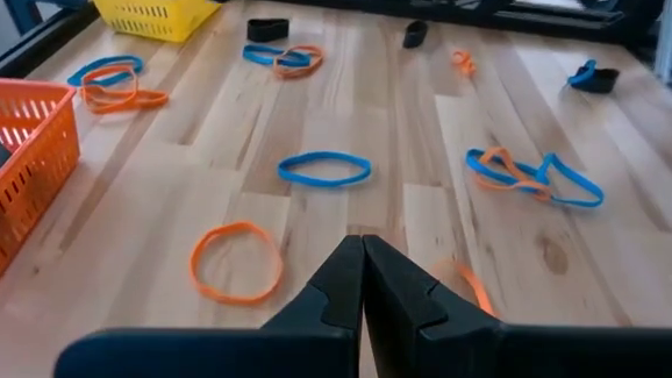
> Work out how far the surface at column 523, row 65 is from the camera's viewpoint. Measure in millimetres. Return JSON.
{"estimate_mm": 484}
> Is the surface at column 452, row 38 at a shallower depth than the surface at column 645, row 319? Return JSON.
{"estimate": false}
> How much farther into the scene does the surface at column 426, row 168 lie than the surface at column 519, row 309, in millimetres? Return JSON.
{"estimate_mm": 85}
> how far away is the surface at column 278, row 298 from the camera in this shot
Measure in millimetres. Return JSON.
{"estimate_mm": 230}
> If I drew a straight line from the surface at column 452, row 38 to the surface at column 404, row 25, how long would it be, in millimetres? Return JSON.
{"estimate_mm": 71}
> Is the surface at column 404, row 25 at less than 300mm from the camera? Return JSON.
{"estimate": false}
